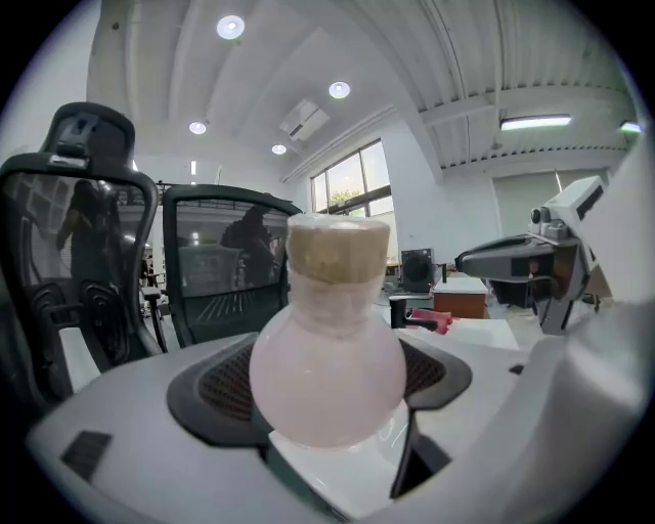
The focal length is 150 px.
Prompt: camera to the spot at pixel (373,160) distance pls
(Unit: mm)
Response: 4242 mm

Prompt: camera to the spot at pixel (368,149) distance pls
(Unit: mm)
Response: 4280 mm

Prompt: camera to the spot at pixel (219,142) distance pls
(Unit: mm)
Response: 3968 mm

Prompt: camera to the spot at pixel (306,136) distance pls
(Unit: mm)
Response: 4547 mm

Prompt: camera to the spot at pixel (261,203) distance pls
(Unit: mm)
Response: 460 mm

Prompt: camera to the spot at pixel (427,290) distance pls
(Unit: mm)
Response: 2598 mm

